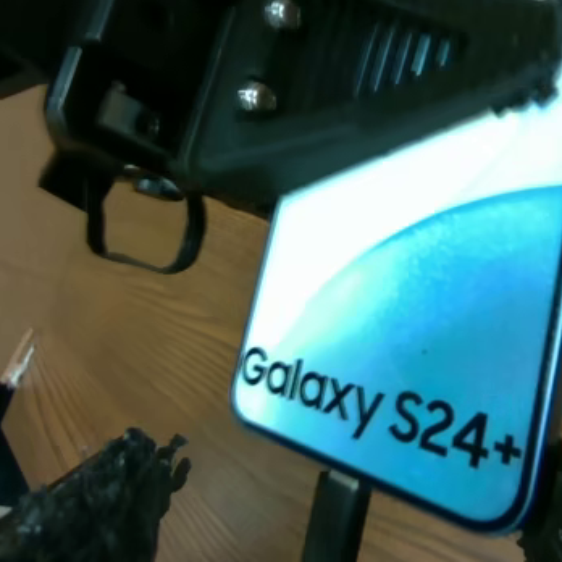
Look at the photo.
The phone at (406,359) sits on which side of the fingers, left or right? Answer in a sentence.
Aligning the TCP with the phone at (406,359) requires a shift to the right.
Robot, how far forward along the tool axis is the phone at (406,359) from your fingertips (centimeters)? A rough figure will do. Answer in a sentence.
The forward offset of the phone at (406,359) from the gripper's fingertips along the tool axis is 1 cm.
